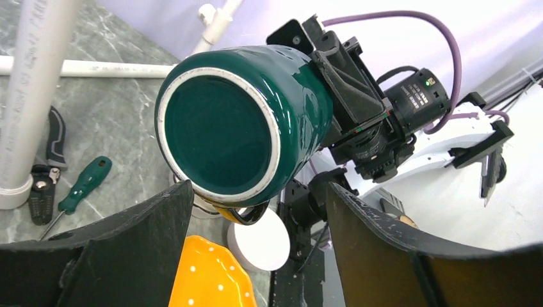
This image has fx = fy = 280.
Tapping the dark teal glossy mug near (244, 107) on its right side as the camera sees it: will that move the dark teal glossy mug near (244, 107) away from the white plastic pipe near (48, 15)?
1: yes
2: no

2

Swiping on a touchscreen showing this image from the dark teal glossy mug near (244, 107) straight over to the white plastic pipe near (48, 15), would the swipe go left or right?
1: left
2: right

1

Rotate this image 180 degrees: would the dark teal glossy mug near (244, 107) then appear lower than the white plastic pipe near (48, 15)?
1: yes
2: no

2

